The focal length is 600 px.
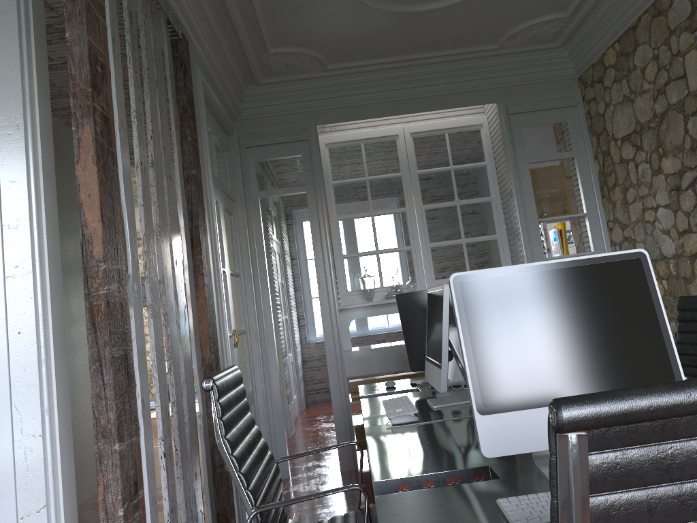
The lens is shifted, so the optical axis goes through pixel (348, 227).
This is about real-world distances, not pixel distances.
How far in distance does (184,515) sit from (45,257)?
3.80 ft

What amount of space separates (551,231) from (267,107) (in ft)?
8.24

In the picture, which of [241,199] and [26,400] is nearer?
[26,400]

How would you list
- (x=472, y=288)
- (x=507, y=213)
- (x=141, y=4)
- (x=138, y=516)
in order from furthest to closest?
1. (x=507, y=213)
2. (x=141, y=4)
3. (x=138, y=516)
4. (x=472, y=288)

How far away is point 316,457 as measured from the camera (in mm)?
5014

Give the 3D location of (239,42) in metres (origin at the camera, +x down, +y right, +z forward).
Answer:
(-1.23, -0.72, 3.99)

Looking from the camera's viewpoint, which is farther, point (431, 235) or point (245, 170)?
point (431, 235)

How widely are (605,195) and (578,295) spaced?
3594mm

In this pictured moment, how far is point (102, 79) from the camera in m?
1.98

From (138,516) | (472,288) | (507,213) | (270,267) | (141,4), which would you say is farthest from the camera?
(270,267)

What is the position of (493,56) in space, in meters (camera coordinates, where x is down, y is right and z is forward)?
(-1.35, 1.15, 4.77)

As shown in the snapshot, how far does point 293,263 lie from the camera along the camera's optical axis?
847 centimetres

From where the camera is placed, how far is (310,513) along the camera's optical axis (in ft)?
11.9

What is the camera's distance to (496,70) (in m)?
4.83

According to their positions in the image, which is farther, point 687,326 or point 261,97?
point 261,97

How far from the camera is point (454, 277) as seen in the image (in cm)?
144

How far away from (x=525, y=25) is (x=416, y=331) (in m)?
2.45

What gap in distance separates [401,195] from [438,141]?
571 mm

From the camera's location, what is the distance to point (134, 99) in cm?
245

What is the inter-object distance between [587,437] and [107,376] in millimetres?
1433

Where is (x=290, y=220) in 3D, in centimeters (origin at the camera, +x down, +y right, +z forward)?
(-10, -82, 855)

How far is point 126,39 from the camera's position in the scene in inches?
97.7

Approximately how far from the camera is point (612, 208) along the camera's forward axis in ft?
15.1
